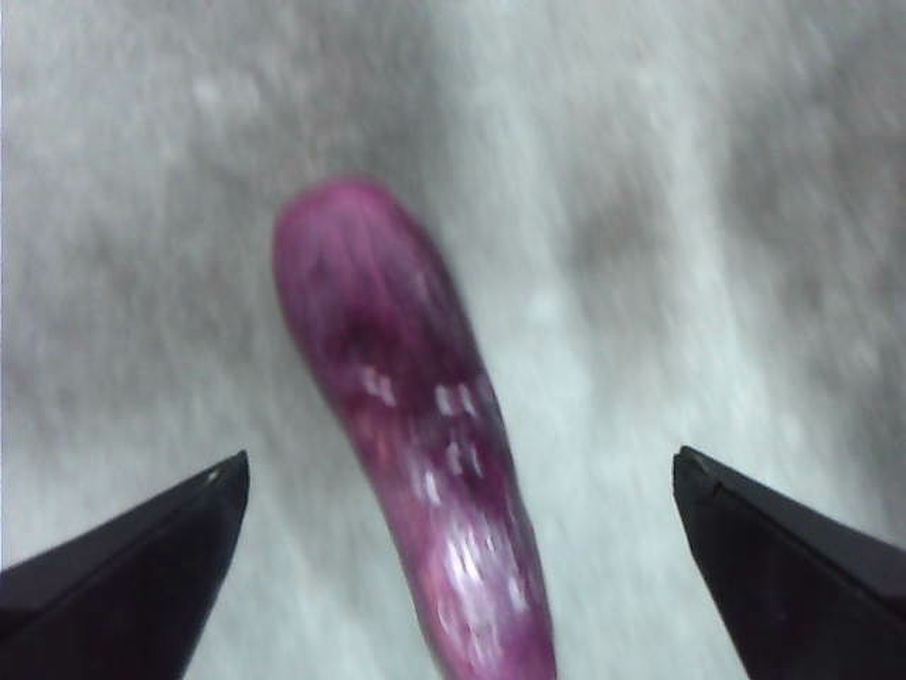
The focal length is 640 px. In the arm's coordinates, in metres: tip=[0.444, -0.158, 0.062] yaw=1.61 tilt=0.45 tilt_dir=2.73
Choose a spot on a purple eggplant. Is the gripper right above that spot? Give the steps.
Purple eggplant: pixel (375, 318)
Going straight down, the gripper lands at: (455, 464)
Error right in the image ≈ -0.018 m
Error up in the image ≈ 0.033 m
Image right, in the arm's axes = (cos(yaw), sin(yaw)) = (cos(1.61), sin(1.61)) = (-0.039, 0.999)
Image up, in the arm's axes = (-sin(yaw), cos(yaw)) = (-0.999, -0.039)
Move = error right × image right + error up × image up = -0.018 × (-0.039, 0.999) + 0.033 × (-0.999, -0.039) = (-0.032, -0.019) m
Goal = tip + move = (0.444, -0.158) + (-0.032, -0.019) = (0.412, -0.177) m
Distance to move = √((-0.032)² + (-0.019)²) = 0.037 m
Lined up (within 0.02 m)? 0.037 ≥ 0.02, so no
